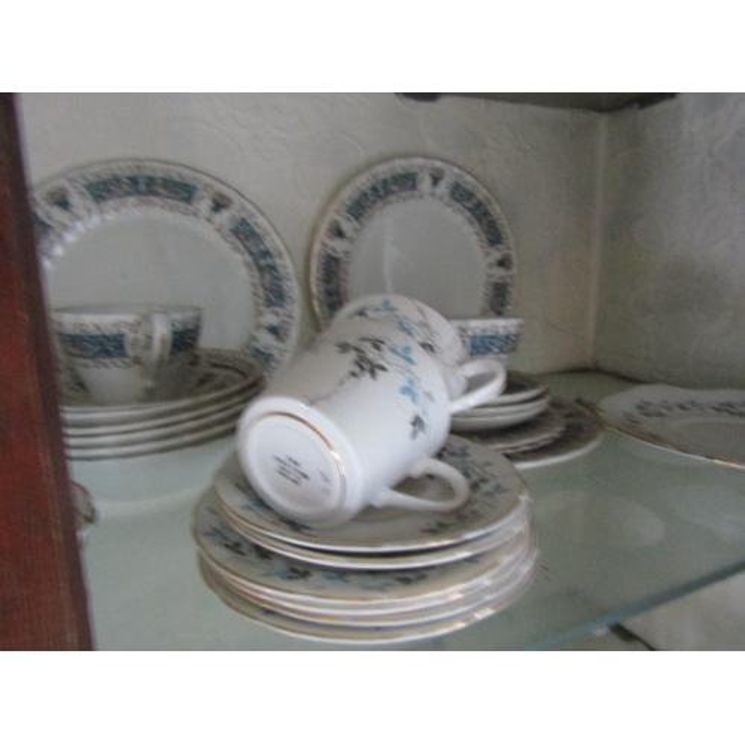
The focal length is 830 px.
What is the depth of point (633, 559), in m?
0.51
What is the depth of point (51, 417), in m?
0.36
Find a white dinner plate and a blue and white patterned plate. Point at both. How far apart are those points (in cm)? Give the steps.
White dinner plate: at (355, 631), depth: about 40.5 cm
Blue and white patterned plate: at (335, 578), depth: about 41.7 cm
Offset across the image: about 2.4 cm
Depth offset = 41.7 - 40.5 = 1.2 cm
Distance = sqrt(offset across the image^2 + depth offset^2) = sqrt(2.4^2 + 1.2^2) = 2.7 cm
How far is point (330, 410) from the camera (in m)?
0.45
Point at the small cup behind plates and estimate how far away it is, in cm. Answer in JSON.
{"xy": [128, 349], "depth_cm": 57.7}
